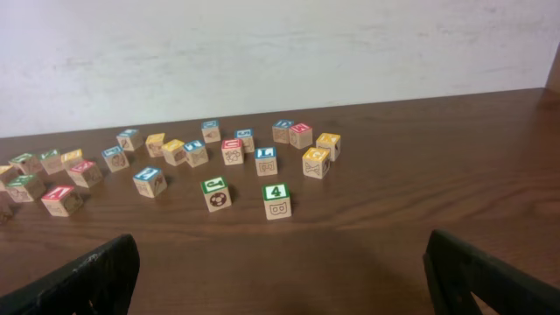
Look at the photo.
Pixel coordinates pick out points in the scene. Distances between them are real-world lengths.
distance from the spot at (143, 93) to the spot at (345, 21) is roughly 43.1 centimetres
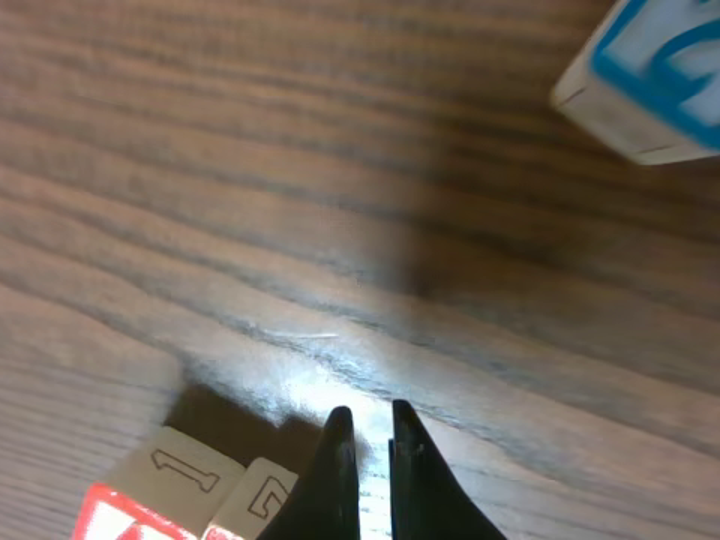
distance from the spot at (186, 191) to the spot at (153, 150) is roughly 1.4 centimetres
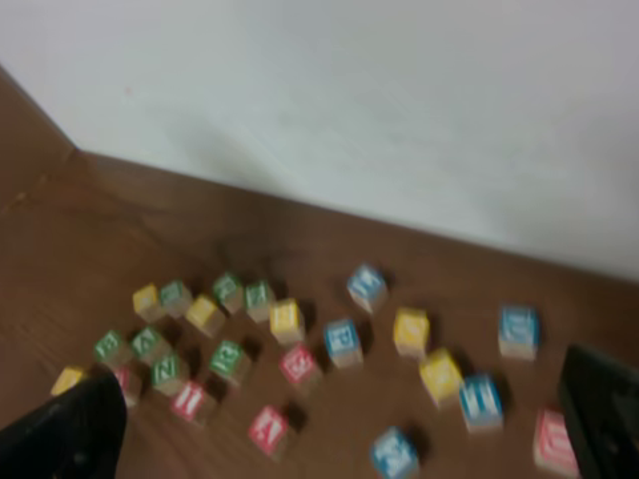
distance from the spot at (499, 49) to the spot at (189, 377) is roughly 44.4 centimetres
